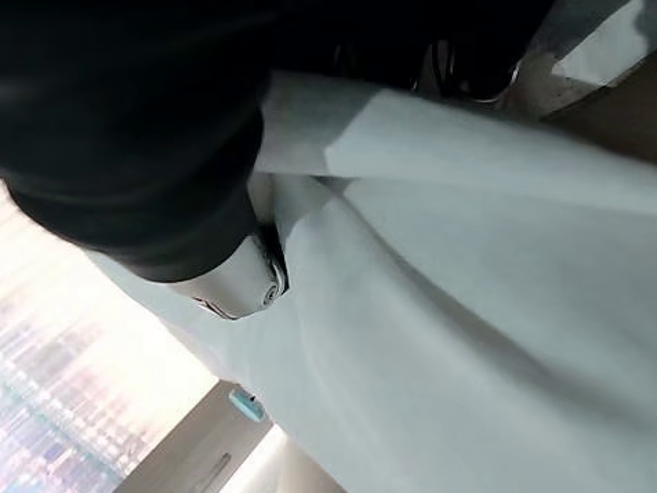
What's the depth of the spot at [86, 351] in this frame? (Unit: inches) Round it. 42
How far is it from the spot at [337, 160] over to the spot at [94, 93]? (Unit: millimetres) 44
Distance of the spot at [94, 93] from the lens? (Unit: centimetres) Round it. 8
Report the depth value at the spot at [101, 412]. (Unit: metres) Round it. 1.07
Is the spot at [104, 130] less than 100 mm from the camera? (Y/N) Y
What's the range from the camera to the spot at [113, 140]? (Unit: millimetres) 84
